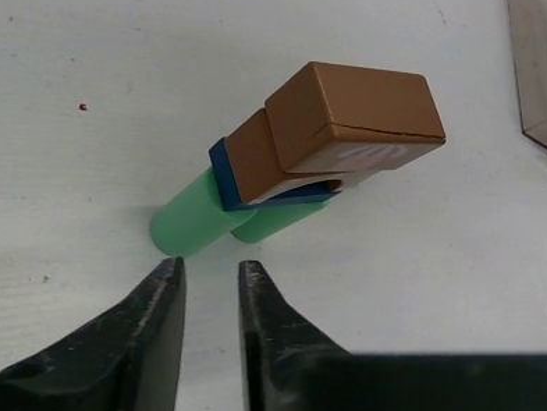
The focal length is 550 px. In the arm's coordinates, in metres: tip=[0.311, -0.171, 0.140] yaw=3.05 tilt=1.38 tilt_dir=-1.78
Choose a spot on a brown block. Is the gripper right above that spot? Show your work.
Brown block: pixel (338, 117)
Where the gripper would land: (75, 352)
Gap right in the image ≈ 0.038 m
Gap up in the image ≈ 0.056 m
Image right, in the arm's axes = (cos(yaw), sin(yaw)) = (cos(3.05), sin(3.05)) = (-0.996, 0.091)
Image up, in the arm's axes = (-sin(yaw), cos(yaw)) = (-0.091, -0.996)
Move = gap right × image right + gap up × image up = 0.038 × (-0.996, 0.091) + 0.056 × (-0.091, -0.996) = (-0.043, -0.052) m
Target = tip + move = (0.311, -0.171) + (-0.043, -0.052) = (0.268, -0.223) m
Length of the move = √((-0.043)² + (-0.052)²) = 0.067 m
Lined up (within 0.02 m)? 0.067 ≥ 0.02, so no
